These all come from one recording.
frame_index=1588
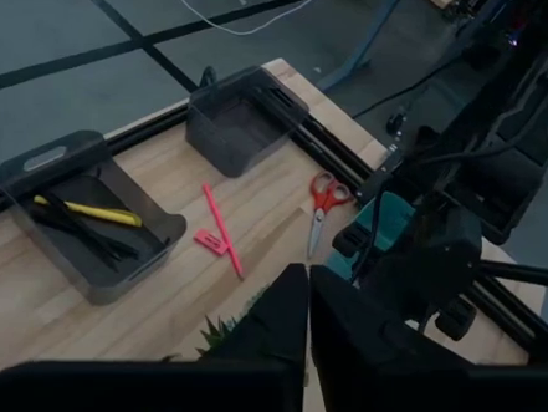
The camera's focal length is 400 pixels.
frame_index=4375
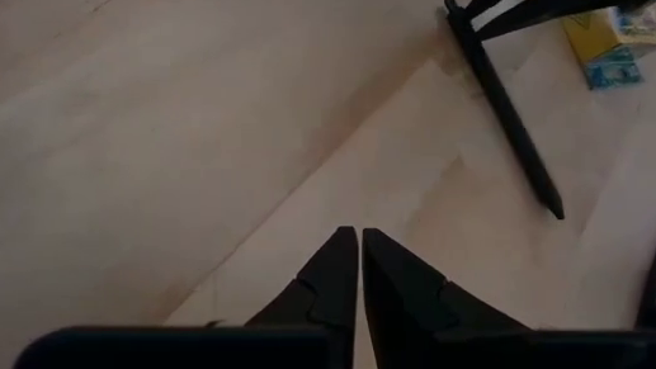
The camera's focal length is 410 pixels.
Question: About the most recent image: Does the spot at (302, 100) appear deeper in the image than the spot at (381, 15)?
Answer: No.

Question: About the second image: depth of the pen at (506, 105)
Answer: The depth is 24.2 centimetres.

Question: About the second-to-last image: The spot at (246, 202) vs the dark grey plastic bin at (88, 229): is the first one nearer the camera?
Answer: No.

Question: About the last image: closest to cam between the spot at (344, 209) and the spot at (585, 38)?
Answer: That would be the spot at (344, 209).

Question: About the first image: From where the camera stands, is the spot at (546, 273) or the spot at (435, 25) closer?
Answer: It's the spot at (546, 273).

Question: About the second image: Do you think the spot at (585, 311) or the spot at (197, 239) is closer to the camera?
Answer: I'd say the spot at (197, 239).

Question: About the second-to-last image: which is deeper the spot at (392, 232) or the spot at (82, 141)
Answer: The spot at (392, 232) is further away.

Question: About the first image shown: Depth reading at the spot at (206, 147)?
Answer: Roughly 66.6 centimetres.

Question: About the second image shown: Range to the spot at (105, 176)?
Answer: Looks like 14.7 centimetres.

